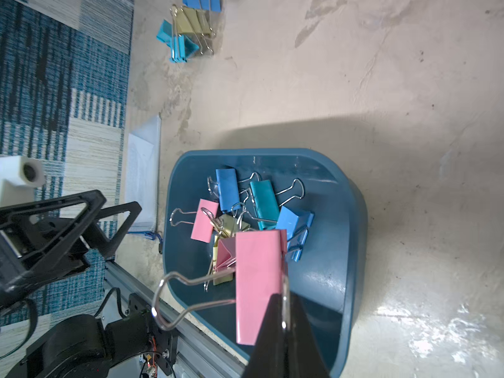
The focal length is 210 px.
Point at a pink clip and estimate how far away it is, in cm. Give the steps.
Pixel: (260, 246)
Edge pixels: (236, 287), (281, 287)
Apparent size = 281 - 236 = 45 px
Real size ≈ 2.3 cm
Distance = focal length × real size / apparent size = 210 × 2.3 / 45 = 10.7 cm
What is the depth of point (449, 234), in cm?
15.4
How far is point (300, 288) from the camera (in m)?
0.223
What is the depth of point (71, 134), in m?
0.551
